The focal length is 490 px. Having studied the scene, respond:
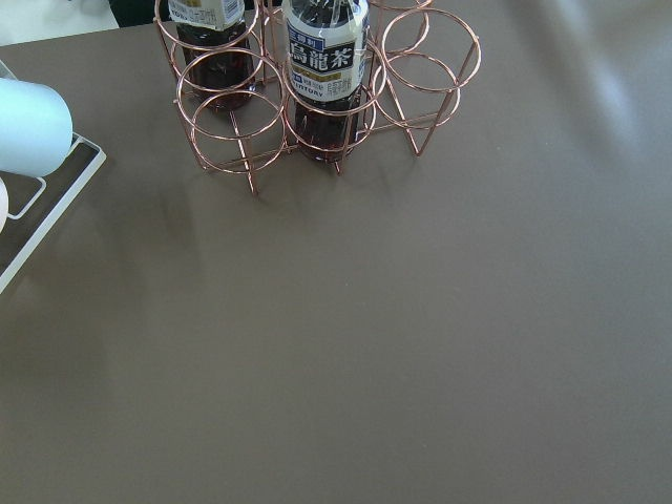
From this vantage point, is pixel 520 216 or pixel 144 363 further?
pixel 520 216

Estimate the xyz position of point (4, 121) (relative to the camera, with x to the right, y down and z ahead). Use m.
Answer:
(-0.240, -0.097, 0.352)

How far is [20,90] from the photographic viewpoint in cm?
36.3

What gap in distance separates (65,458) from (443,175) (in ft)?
1.436

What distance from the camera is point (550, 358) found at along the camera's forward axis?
1.537ft

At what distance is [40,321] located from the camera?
437 millimetres

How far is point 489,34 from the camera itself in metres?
0.575

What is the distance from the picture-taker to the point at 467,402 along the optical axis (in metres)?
0.450

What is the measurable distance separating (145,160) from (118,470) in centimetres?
28.9

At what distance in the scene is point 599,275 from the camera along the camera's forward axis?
49.8 cm

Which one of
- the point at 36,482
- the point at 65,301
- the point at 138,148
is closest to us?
the point at 36,482

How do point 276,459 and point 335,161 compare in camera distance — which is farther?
point 335,161

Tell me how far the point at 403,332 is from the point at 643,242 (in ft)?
0.912

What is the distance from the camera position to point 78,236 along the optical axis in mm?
462

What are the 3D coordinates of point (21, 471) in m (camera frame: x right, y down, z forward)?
(-0.261, 0.180, 0.401)

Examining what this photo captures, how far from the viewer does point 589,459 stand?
1.457 feet

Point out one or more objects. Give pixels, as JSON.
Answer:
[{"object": "copper wire rack", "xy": [328, 117]}]

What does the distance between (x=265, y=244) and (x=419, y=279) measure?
0.155m
